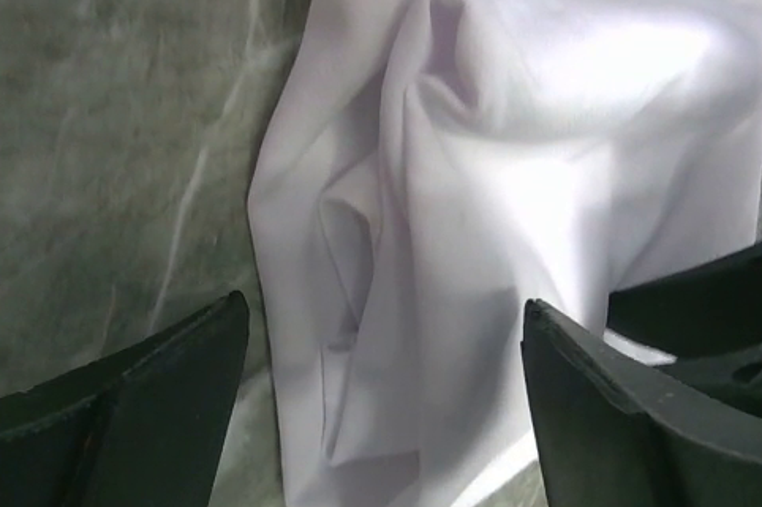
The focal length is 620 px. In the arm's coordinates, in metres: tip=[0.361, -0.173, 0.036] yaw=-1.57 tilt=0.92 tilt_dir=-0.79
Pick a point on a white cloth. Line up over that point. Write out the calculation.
White cloth: at (527, 111)
Spot straight below the gripper: (365, 304)
Gap right in the picture ≈ 0.027 m
Gap up in the picture ≈ 0.048 m
Picture right, in the arm's axes = (cos(yaw), sin(yaw)) = (cos(-1.57), sin(-1.57)) = (0.001, -1.000)
Picture up, in the arm's axes = (-sin(yaw), cos(yaw)) = (1.000, 0.001)
Move = gap right * picture right + gap up * picture up = 0.027 * (0.001, -1.000) + 0.048 * (1.000, 0.001) = (0.048, -0.027) m
Goal = tip + move = (0.361, -0.173) + (0.048, -0.027) = (0.409, -0.200) m
Length of the move = sqrt(0.048^2 + (-0.027)^2) = 0.055 m
Lined up already (within 0.02 m)? 0.055 >= 0.02, so no
